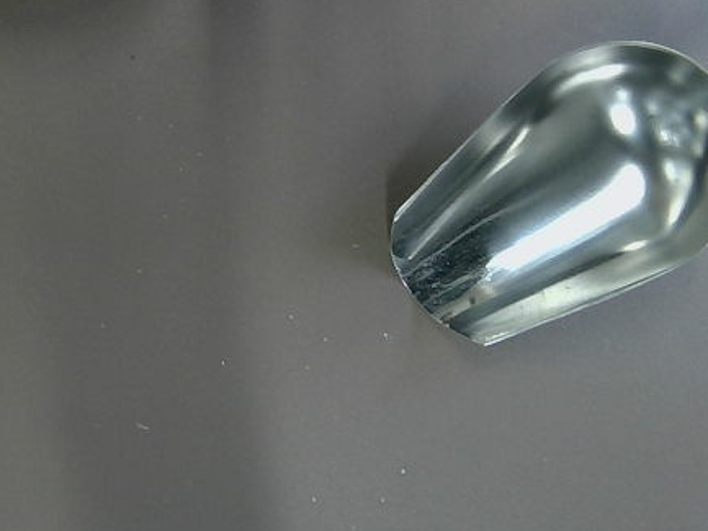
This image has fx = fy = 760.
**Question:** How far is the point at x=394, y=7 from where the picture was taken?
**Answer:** 0.34 meters

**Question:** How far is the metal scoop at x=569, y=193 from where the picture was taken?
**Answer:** 0.32 meters

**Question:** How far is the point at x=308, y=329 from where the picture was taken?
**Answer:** 0.35 meters

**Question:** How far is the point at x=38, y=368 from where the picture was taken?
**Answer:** 0.34 meters

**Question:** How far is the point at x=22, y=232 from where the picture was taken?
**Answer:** 0.34 meters

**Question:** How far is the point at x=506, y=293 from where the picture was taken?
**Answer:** 0.33 meters

